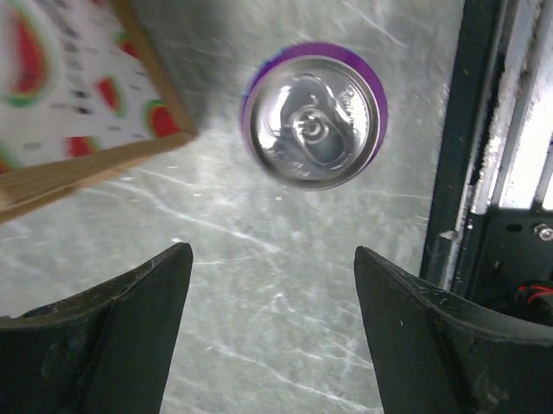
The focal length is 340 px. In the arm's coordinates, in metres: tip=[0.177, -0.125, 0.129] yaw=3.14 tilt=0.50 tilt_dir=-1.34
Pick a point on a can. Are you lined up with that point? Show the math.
Can: pixel (314, 116)
Going straight down, the gripper lands at: (300, 172)
Offset right in the image ≈ 0.014 m
Offset up in the image ≈ 0.057 m
Image right, in the arm's axes = (cos(yaw), sin(yaw)) = (cos(3.14), sin(3.14)) = (-1.000, 0.002)
Image up, in the arm's axes = (-sin(yaw), cos(yaw)) = (-0.002, -1.000)
Move = offset right × image right + offset up × image up = 0.014 × (-1.000, 0.002) + 0.057 × (-0.002, -1.000) = (-0.014, -0.057) m
Target = tip + move = (0.177, -0.125) + (-0.014, -0.057) = (0.163, -0.182) m
Length of the move = √((-0.014)² + (-0.057)²) = 0.059 m
Lined up (within 0.02 m)? 0.059 ≥ 0.02, so no
